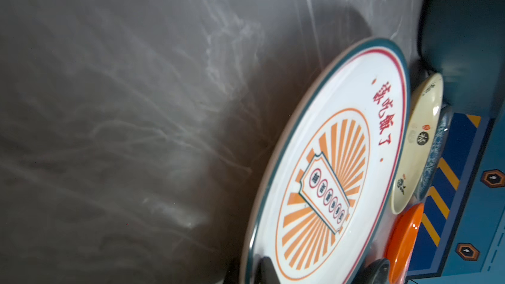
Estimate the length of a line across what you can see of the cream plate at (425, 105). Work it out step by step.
Real size ≈ 15.3 cm
Edges: (402, 210), (432, 74)
Size in the image = √((432 − 402)² + (210 − 74)²) = 139 px
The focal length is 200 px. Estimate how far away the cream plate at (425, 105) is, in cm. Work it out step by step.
Depth = focal length × real size ÷ size in the image = 200 × 15.3 ÷ 139 = 22.0 cm
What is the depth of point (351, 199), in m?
0.160
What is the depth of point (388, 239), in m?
0.344
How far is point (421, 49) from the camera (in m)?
0.202
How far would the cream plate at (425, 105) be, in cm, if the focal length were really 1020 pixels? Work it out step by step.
Depth = focal length × real size ÷ size in the image = 1020 × 15.3 ÷ 139 = 112.3 cm
